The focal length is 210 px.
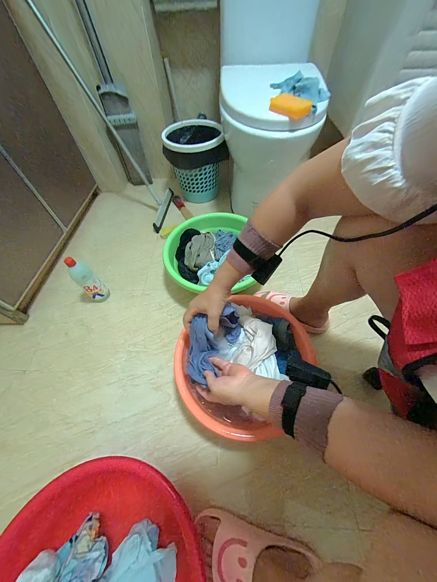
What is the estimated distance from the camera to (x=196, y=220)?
77.5 centimetres

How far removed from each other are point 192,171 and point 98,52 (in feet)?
1.72

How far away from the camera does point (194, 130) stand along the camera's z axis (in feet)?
3.01

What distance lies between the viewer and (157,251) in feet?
2.89

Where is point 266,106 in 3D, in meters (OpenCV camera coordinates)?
(0.241, -0.922, 1.032)

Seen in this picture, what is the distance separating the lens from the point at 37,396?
57.9 centimetres

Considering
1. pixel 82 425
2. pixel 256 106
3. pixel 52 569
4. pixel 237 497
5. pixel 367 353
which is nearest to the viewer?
pixel 52 569

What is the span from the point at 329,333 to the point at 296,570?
510 mm

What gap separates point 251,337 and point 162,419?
1.046 ft

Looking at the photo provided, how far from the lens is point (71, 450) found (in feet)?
1.68

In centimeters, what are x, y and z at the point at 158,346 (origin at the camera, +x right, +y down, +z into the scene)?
(-19.0, 17.5, 65.9)

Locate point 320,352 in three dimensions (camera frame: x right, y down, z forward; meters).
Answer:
(0.317, 0.192, 0.645)

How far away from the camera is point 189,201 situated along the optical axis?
3.355 feet

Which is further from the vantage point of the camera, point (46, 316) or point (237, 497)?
point (46, 316)

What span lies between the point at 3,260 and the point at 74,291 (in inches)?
10.55

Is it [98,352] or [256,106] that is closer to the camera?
[98,352]

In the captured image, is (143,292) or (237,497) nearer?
(237,497)

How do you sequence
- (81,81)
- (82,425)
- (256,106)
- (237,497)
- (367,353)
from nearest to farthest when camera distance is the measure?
1. (237,497)
2. (82,425)
3. (367,353)
4. (81,81)
5. (256,106)

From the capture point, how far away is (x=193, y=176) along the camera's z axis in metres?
0.92

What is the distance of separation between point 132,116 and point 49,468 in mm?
1234

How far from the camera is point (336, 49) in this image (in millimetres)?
856

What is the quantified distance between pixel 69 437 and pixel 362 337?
0.86 m

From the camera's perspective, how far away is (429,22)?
0.56 meters
